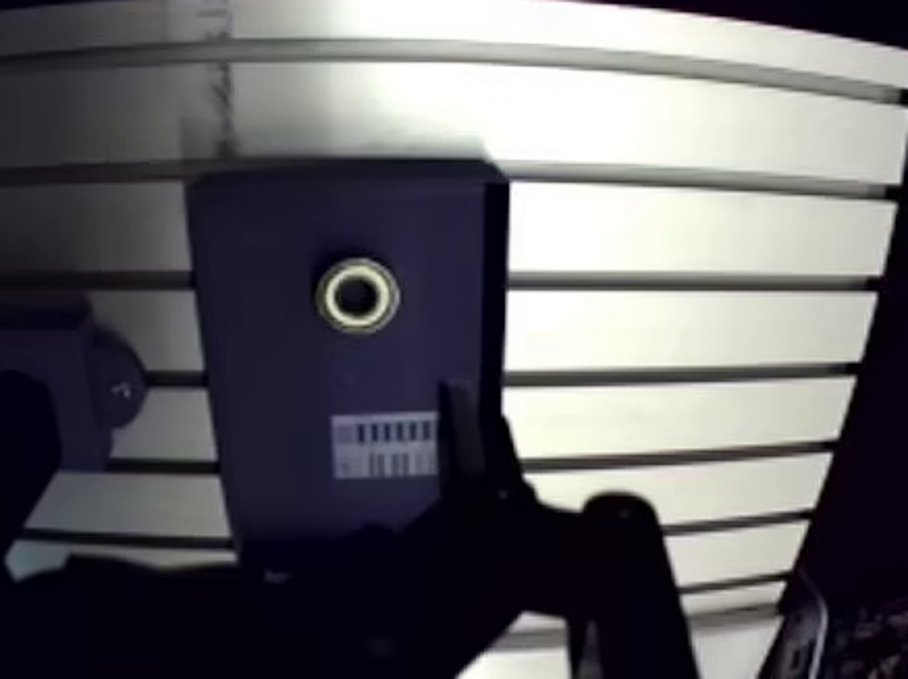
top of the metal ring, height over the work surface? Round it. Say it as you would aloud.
two centimetres
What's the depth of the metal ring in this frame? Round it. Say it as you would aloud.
thirty-three centimetres
